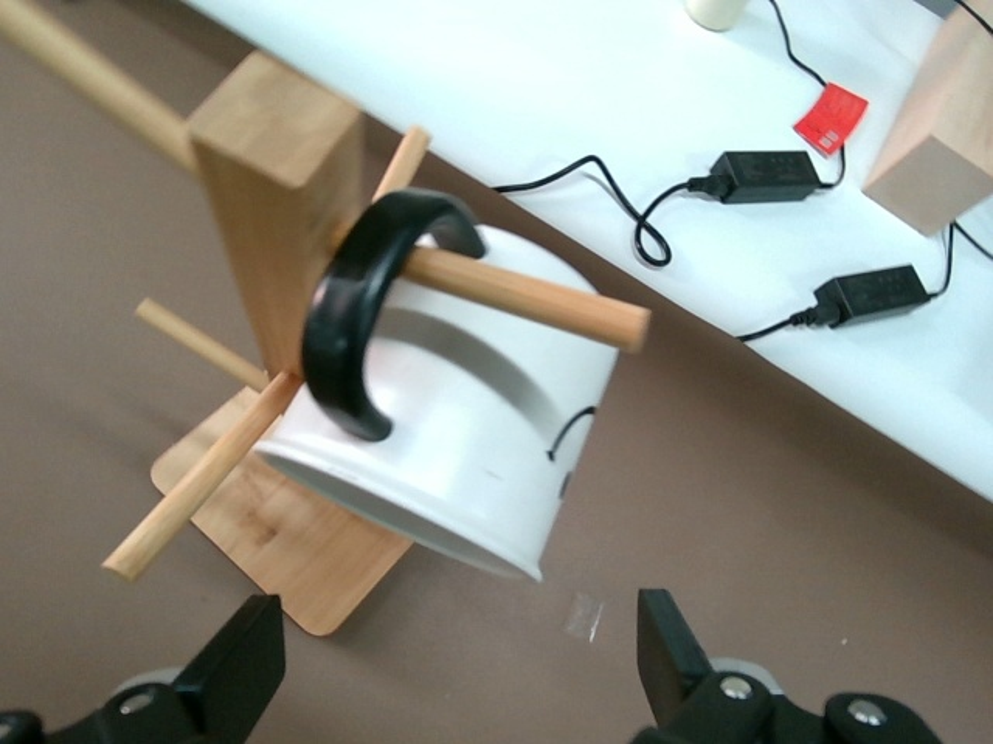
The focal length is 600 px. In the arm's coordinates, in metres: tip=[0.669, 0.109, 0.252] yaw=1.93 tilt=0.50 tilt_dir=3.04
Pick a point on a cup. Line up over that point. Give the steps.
Cup: pixel (467, 450)
Spot straight below the gripper: (398, 604)
Error right in the image ≈ -0.003 m
Error up in the image ≈ 0.037 m
Image right, in the arm's axes = (cos(yaw), sin(yaw)) = (cos(1.93), sin(1.93)) = (-0.352, 0.936)
Image up, in the arm's axes = (-sin(yaw), cos(yaw)) = (-0.936, -0.352)
Move = error right * image right + error up * image up = -0.003 * (-0.352, 0.936) + 0.037 * (-0.936, -0.352) = (-0.034, -0.016) m
New position = tip + move = (0.669, 0.109) + (-0.034, -0.016) = (0.635, 0.093) m
Length of the move = sqrt((-0.034)^2 + (-0.016)^2) = 0.038 m
Lined up before moving (within 0.02 m)? 0.038 >= 0.02, so no
